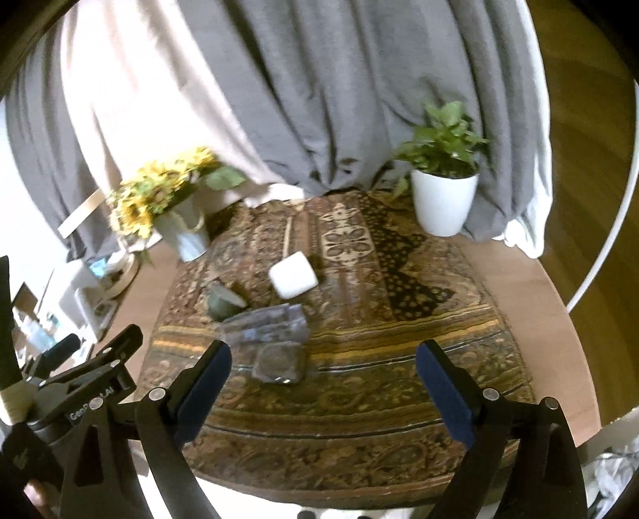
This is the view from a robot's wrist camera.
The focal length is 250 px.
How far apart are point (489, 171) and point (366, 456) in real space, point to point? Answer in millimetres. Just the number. 519
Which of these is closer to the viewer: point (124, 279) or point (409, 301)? point (409, 301)
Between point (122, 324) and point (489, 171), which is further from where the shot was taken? point (122, 324)
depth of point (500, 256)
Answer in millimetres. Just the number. 416
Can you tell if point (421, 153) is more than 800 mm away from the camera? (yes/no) no
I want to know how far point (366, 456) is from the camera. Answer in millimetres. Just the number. 235
